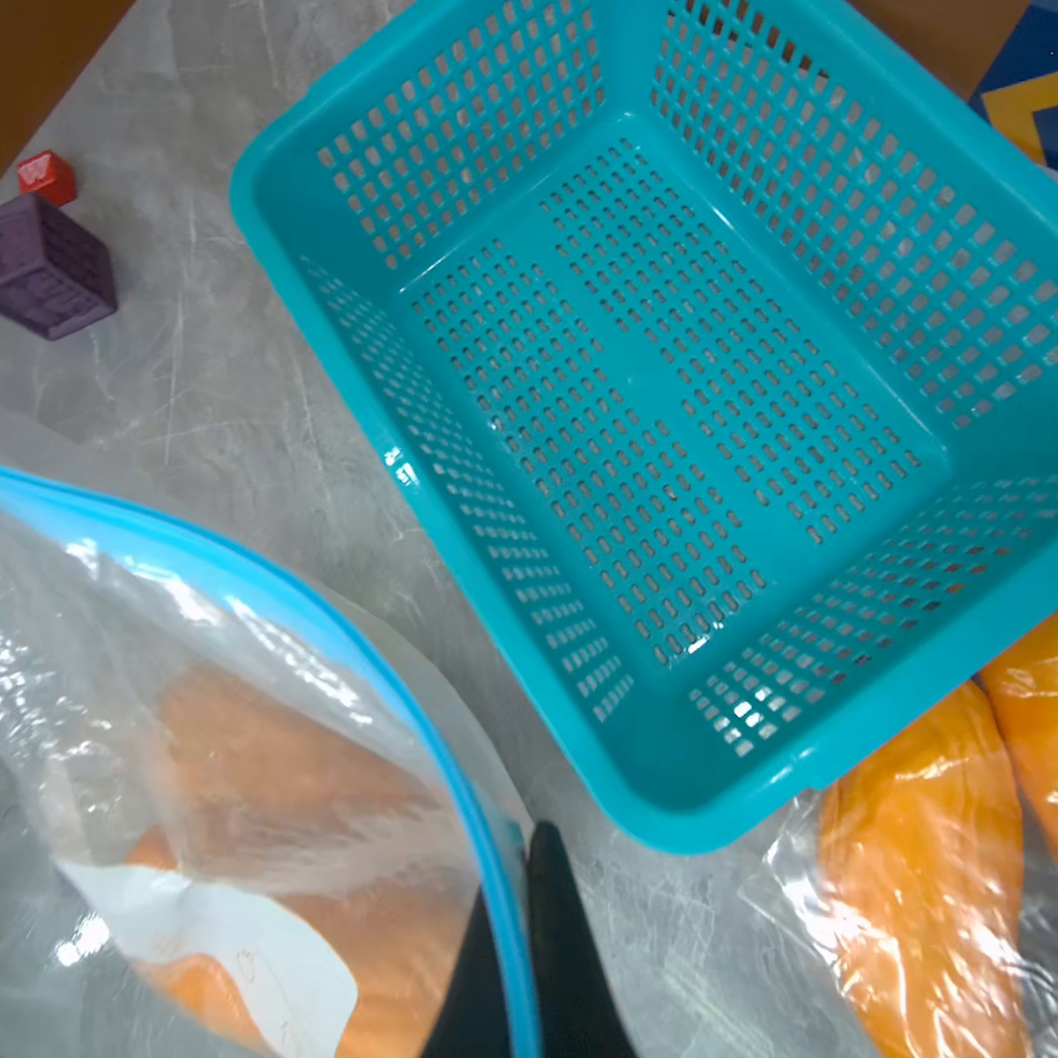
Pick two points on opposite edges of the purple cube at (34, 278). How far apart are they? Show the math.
True size: about 7.4 cm
Opposite edges: (5, 318), (76, 222)
Apparent size = sqrt((76 - 5)^2 + (318 - 222)^2) = 119 px
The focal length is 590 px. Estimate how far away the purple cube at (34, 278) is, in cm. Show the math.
Depth = focal length * true size / apparent size = 590 * 7.4 / 119 = 36.7 cm
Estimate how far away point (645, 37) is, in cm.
33.1
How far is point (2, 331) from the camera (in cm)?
42.6
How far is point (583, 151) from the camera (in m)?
0.37
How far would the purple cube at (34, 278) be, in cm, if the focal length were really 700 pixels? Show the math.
Depth = focal length * true size / apparent size = 700 * 7.4 / 119 = 43.5 cm
